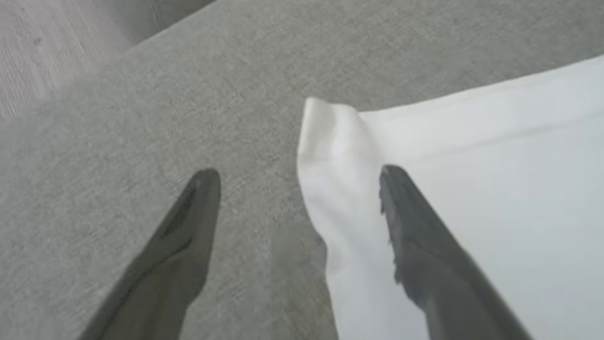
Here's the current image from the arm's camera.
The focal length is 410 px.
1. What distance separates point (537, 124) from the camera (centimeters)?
It's about 13.1 centimeters away.
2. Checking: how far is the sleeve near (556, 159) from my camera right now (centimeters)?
I'd say 12.6 centimeters.
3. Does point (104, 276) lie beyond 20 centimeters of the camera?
Nope.
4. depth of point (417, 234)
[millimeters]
I'd say 82 millimeters.
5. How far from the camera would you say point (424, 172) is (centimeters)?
Depth: 13.1 centimeters.
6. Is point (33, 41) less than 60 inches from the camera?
Yep.
